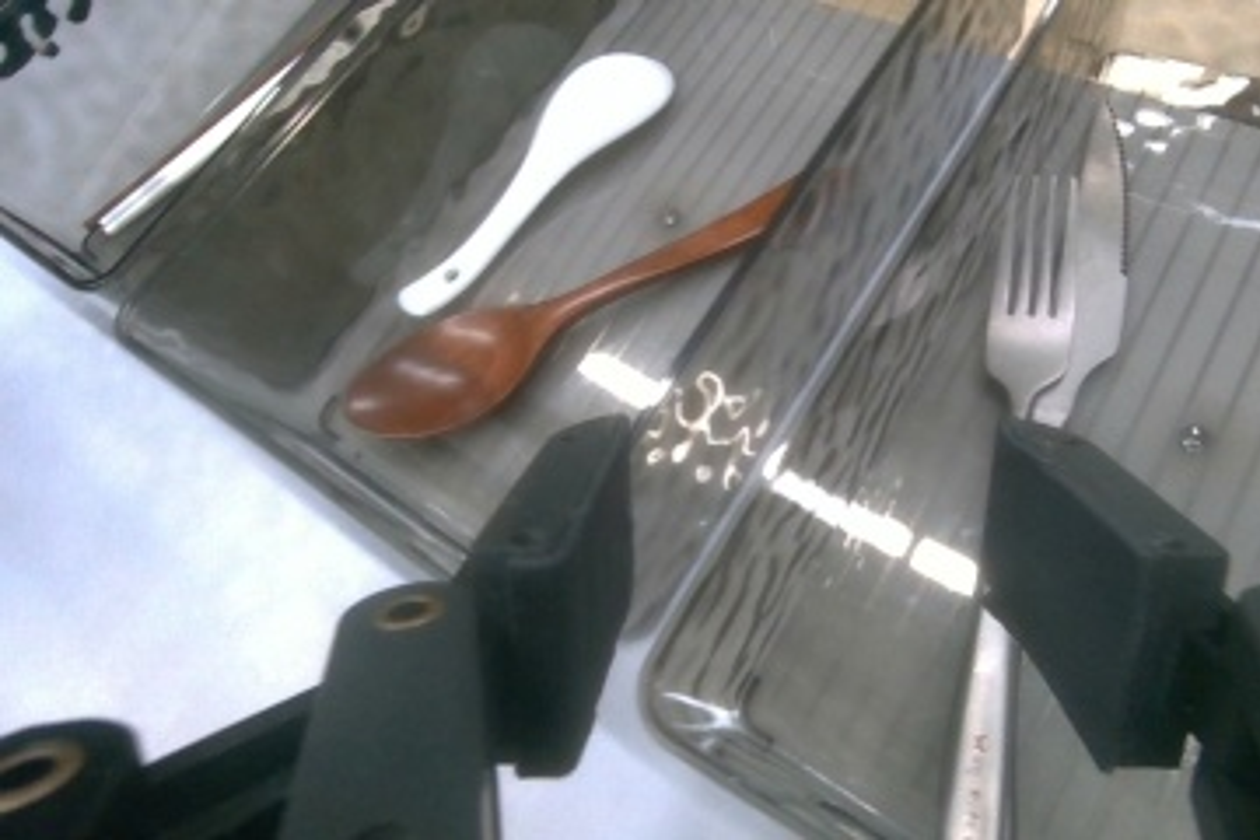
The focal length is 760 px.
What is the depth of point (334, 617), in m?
0.243
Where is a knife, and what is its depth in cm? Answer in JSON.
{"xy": [1100, 330], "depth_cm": 22.2}
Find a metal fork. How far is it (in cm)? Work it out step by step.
Location: (1034, 306)
Edge pixels: (992, 297), (1072, 297)
Apparent size = 1072 - 992 = 80 px
Physical size ≈ 2.3 cm
Depth = focal length * physical size / apparent size = 760 * 2.3 / 80 = 21.8 cm
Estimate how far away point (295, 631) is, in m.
0.244
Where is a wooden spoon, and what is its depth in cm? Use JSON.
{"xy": [439, 379], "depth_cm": 24.1}
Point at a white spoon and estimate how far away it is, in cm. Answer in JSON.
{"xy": [614, 92], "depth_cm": 28.1}
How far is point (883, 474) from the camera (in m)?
0.222
